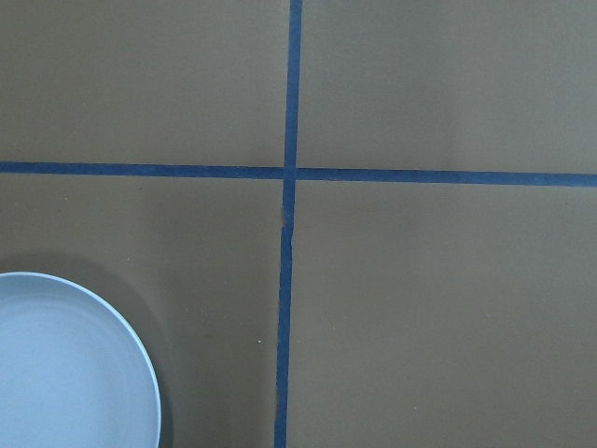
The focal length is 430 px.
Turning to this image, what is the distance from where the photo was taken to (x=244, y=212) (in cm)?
36.8

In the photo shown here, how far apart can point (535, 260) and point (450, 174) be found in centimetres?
10.0

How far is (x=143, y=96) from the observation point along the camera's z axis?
1.227 feet

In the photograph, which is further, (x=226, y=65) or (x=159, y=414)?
(x=226, y=65)

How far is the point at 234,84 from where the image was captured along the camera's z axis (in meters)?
0.370

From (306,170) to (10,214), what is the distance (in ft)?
0.864

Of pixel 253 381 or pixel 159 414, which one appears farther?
pixel 253 381

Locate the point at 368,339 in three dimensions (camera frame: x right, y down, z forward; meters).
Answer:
(0.058, 0.097, 0.360)

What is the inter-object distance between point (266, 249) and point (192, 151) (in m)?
0.106

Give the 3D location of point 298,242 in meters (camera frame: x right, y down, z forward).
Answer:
(-0.001, 0.017, 0.365)

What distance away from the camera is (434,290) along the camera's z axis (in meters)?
0.358

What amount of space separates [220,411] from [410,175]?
10.06 inches

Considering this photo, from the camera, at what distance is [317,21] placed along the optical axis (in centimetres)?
36.7

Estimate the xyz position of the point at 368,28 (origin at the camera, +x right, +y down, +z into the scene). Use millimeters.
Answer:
(58, -164, 364)

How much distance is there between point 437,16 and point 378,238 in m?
0.193

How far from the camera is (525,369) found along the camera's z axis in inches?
13.90

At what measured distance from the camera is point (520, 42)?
0.357 metres

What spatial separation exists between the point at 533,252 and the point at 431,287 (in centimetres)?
8.8

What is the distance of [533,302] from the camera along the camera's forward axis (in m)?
0.354

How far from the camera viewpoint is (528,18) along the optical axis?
357mm
